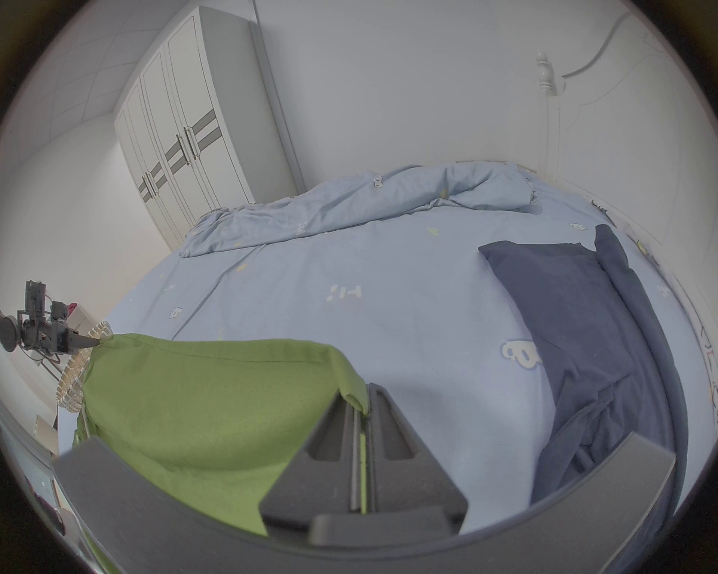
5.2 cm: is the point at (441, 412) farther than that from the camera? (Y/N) Y
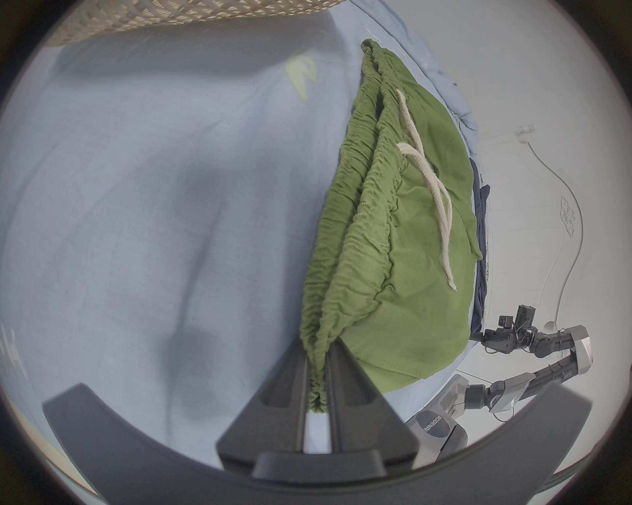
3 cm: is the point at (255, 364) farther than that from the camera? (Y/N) Y
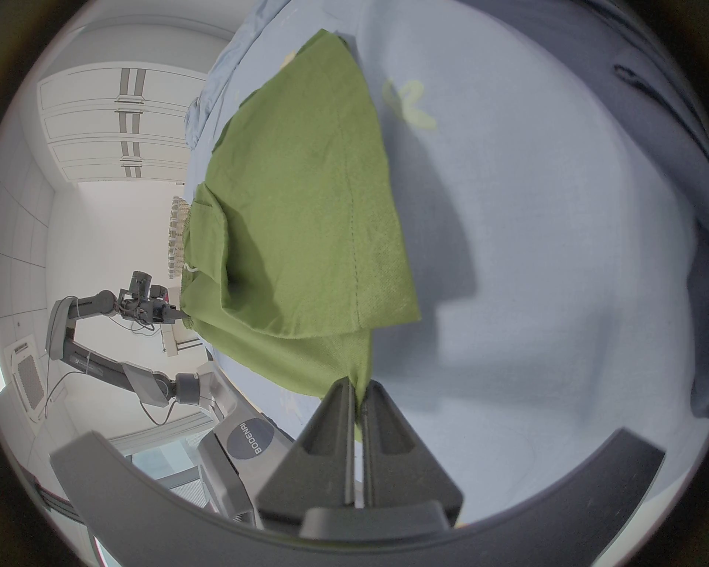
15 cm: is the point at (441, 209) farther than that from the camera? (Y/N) N
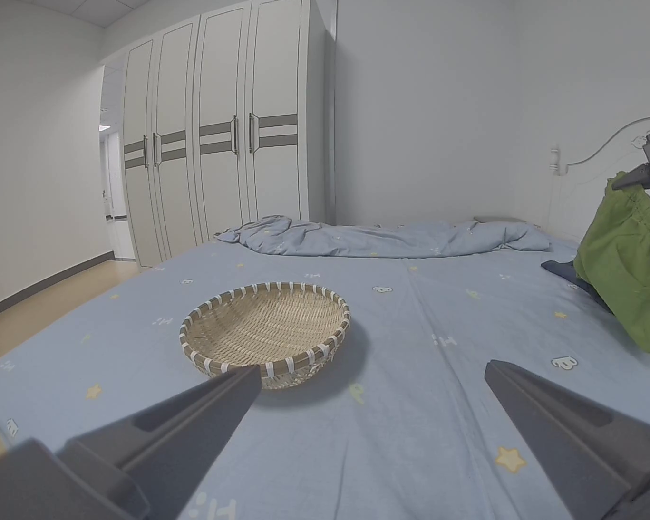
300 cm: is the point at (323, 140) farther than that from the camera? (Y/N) N
